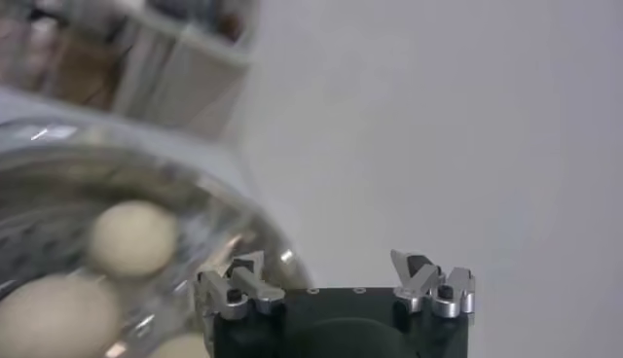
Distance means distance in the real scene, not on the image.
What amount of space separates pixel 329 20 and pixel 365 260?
1.759 ft

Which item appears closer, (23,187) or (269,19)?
(23,187)

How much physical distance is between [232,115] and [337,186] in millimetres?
518

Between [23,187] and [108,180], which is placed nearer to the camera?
[23,187]

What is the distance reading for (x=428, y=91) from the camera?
0.53 metres

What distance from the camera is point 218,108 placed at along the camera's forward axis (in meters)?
1.08

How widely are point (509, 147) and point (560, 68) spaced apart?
11.0 centimetres

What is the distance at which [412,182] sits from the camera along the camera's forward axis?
1.718ft

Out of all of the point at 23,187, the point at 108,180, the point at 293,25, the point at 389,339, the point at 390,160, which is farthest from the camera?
the point at 293,25

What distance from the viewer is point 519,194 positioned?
0.41 metres

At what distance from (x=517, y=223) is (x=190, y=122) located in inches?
44.94

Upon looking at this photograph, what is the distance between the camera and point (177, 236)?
14.84 inches

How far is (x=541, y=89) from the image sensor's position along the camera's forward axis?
0.41 metres

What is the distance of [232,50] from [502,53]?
0.74m

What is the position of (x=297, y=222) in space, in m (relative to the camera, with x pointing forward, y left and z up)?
(0.709, 0.039, -0.087)

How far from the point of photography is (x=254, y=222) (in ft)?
1.23

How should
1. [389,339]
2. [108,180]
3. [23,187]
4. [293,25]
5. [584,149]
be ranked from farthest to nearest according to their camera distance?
[293,25]
[584,149]
[108,180]
[23,187]
[389,339]

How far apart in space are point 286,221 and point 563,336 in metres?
0.52

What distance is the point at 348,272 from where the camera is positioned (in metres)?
0.59

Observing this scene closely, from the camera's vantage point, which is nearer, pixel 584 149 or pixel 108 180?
pixel 108 180

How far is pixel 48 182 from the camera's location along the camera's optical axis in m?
0.29

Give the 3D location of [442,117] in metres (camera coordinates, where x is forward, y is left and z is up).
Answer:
(0.503, -0.199, 0.102)

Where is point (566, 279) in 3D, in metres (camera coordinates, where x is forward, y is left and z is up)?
(0.364, -0.285, -0.110)
